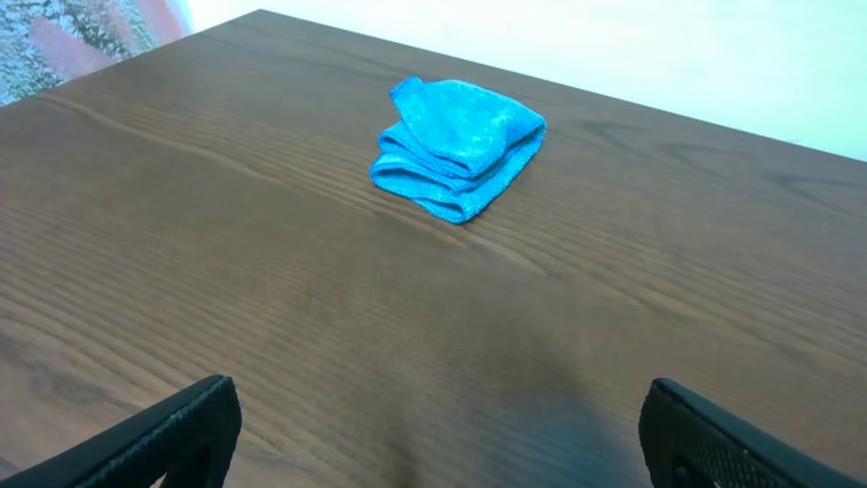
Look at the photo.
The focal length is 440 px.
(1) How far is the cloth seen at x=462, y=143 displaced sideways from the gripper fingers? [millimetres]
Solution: 22 mm to the right
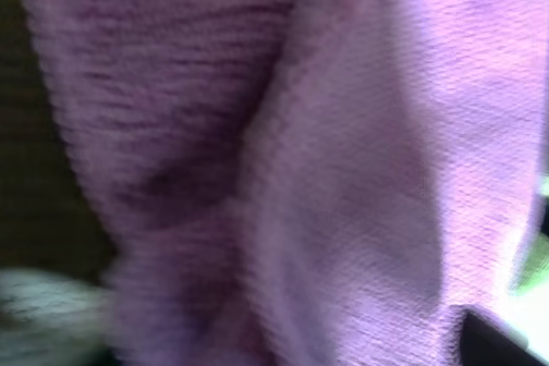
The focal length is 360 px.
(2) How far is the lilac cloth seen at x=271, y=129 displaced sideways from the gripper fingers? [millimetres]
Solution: 12 mm to the left
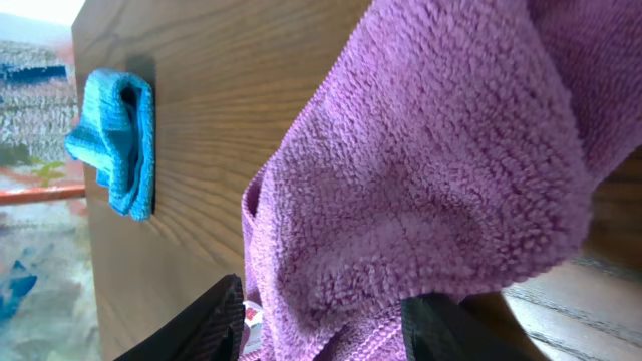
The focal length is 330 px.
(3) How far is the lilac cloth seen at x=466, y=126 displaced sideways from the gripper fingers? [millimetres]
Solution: 43 mm to the right
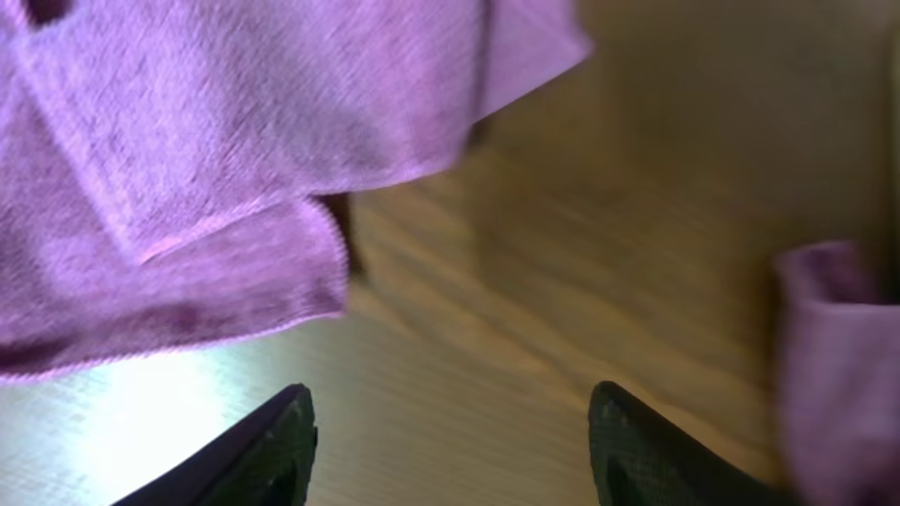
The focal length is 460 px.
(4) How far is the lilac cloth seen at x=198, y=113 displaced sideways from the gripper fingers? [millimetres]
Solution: 95 mm to the left
